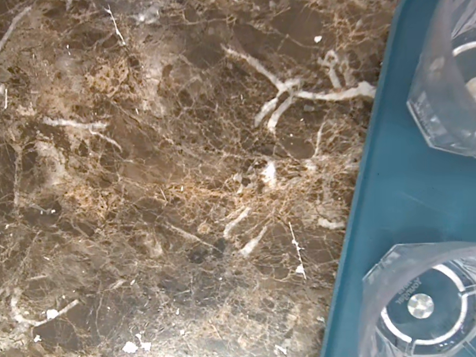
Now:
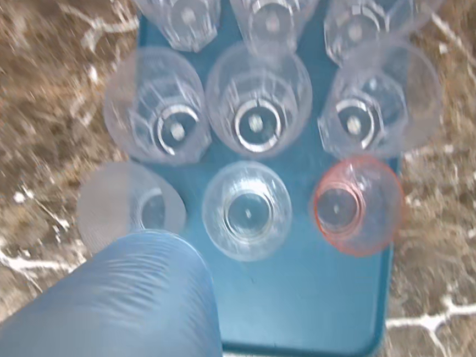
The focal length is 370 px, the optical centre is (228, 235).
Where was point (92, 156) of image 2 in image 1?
[250, 306]
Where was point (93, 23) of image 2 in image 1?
[279, 81]
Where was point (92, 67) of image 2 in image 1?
[267, 160]
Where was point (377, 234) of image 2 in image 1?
out of view
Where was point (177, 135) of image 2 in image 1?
[417, 310]
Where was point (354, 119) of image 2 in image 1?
out of view
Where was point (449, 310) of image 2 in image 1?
out of view
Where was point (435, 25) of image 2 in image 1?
out of view
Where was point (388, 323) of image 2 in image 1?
out of view
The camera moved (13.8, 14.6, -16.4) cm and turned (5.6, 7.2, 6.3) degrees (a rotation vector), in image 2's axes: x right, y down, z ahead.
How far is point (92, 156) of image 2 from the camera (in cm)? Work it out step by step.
Same point in image 1: (250, 306)
Lens distortion: small, but non-square pixels can throw off triangulation
Estimated depth ≈ 40.0 cm
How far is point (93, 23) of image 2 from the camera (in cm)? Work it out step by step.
Same point in image 1: (279, 81)
Lens distortion: small, but non-square pixels can throw off triangulation
Estimated depth ≈ 39.5 cm
